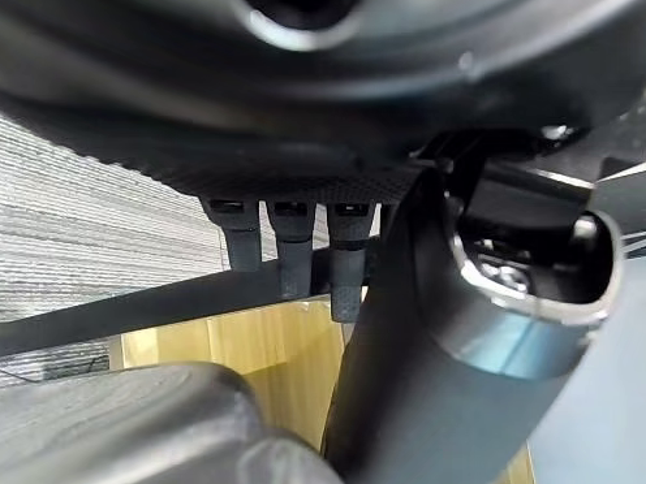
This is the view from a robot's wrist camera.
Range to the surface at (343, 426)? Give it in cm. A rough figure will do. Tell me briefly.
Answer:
The depth is 8cm.
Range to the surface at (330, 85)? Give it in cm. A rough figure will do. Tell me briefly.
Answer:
The depth is 5cm.
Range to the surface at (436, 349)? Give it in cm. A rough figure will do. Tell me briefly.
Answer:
The depth is 6cm.
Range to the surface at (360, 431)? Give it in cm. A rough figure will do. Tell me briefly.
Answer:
The depth is 8cm.
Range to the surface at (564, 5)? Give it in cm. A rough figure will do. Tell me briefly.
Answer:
The depth is 4cm.
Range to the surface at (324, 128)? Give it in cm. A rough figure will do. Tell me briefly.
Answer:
The depth is 6cm.
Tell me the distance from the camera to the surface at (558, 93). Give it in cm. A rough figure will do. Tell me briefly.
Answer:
Roughly 5cm.
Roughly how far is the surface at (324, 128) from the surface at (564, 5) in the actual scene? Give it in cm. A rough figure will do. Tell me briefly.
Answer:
approx 3cm
